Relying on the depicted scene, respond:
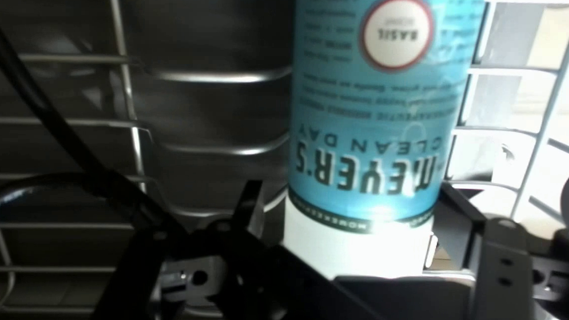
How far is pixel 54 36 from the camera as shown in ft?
0.543

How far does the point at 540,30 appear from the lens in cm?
18.5

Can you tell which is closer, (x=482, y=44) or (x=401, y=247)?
(x=401, y=247)

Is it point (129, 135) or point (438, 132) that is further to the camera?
point (129, 135)

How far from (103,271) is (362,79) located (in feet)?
0.628

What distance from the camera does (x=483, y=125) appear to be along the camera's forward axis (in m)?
0.202

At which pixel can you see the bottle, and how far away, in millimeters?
(371, 115), 119 millimeters

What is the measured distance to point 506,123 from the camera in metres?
0.203

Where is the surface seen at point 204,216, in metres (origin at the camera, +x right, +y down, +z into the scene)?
(-0.044, 0.031, 0.201)

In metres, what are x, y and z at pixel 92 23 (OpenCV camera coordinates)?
(-0.088, -0.062, 0.164)

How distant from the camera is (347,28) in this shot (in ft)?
0.365

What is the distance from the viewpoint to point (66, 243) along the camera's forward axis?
0.209m

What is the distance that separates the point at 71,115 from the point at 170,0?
78mm

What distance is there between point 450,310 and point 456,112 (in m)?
0.070

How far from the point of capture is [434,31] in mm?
108

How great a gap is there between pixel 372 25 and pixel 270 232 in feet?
0.453

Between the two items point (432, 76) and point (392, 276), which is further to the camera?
point (392, 276)

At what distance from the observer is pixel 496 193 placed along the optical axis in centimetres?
22.8
